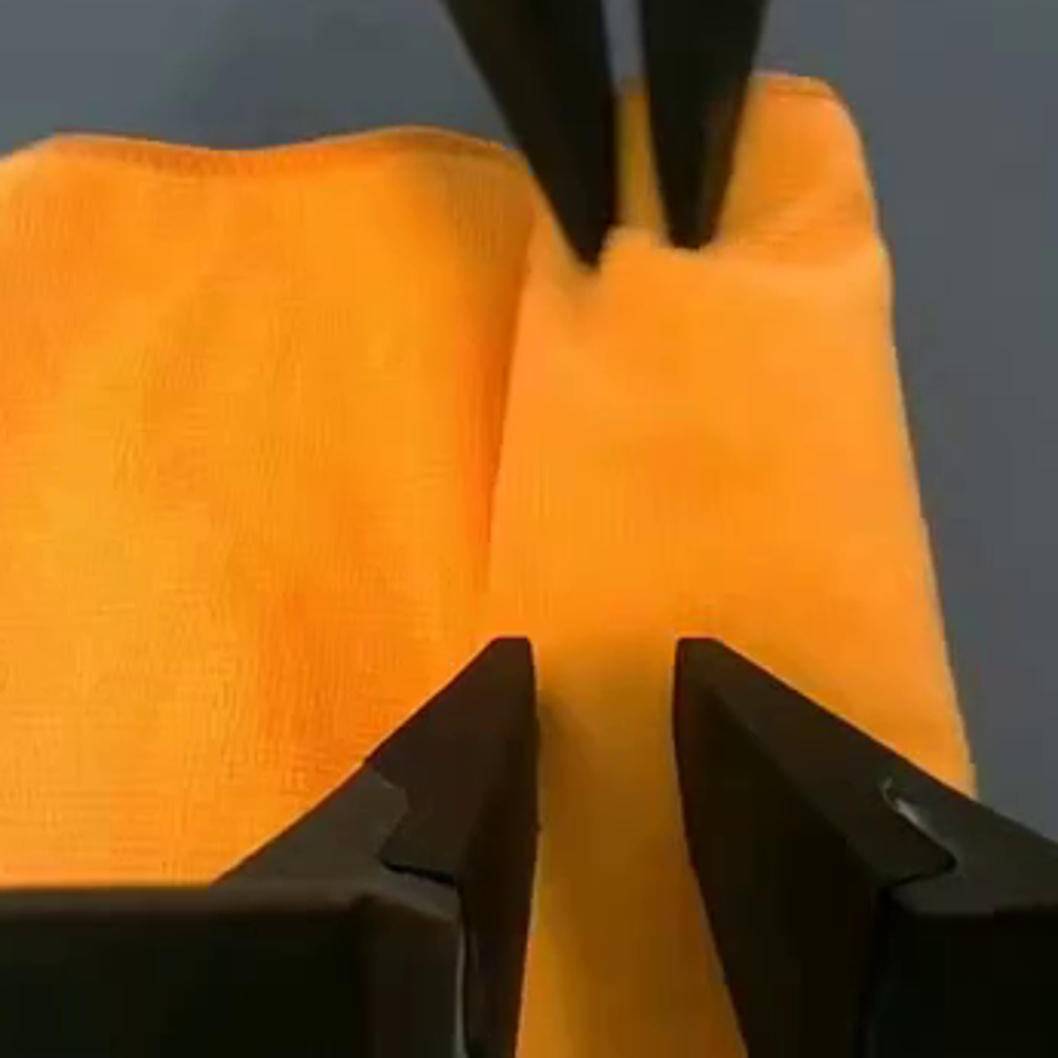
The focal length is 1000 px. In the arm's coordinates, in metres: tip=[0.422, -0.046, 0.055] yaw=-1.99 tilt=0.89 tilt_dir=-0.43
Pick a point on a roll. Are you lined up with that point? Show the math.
Roll: pixel (716, 415)
Going straight down, the gripper lands at: (592, 732)
Gap right in the picture ≈ 0.017 m
Gap up in the picture ≈ 0.039 m
Picture right, in the arm's axes = (cos(yaw), sin(yaw)) = (cos(-1.99), sin(-1.99)) = (-0.407, -0.913)
Picture up, in the arm's axes = (-sin(yaw), cos(yaw)) = (0.913, -0.407)
Move = gap right * picture right + gap up * picture up = 0.017 * (-0.407, -0.913) + 0.039 * (0.913, -0.407) = (0.029, -0.031) m
Goal = tip + move = (0.422, -0.046) + (0.029, -0.031) = (0.451, -0.077) m
Distance to move = sqrt(0.029^2 + (-0.031)^2) = 0.042 m
Lined up (within 0.02 m)? 0.042 >= 0.02, so no
